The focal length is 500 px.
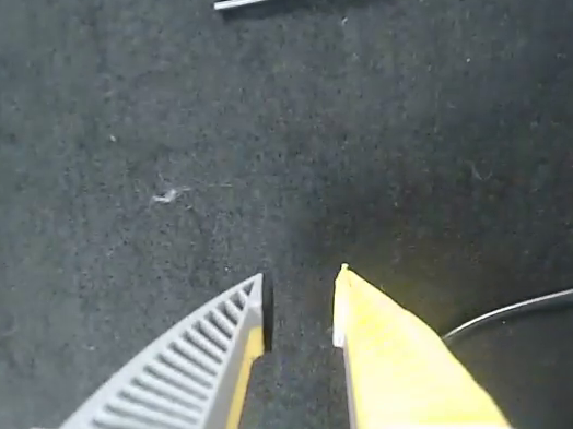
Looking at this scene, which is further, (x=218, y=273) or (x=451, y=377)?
(x=218, y=273)

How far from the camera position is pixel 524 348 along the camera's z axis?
0.140 metres

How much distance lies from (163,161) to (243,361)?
6.3 centimetres

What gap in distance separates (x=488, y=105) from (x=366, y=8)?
0.041m

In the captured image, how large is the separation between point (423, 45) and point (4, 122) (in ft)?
0.389

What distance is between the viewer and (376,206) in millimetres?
138

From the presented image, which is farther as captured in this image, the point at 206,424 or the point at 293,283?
the point at 293,283

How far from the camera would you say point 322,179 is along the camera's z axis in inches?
5.45

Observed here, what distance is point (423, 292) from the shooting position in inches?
5.52

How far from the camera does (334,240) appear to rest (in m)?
0.140

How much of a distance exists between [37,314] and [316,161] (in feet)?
0.311

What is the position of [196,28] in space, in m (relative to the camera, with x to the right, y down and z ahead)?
(-0.024, -0.050, 0.135)

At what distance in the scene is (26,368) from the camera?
153 mm

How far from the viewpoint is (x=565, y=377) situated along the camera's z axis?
0.460 feet

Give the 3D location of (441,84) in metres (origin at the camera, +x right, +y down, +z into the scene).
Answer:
(0.041, -0.035, 0.133)

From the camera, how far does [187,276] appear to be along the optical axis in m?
0.145

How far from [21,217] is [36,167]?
1.6 centimetres

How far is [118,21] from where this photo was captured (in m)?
0.137

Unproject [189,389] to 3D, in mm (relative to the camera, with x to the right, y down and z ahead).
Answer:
(-17, 31, 89)

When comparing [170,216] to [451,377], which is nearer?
[451,377]

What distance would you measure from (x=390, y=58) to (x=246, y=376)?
0.291 feet
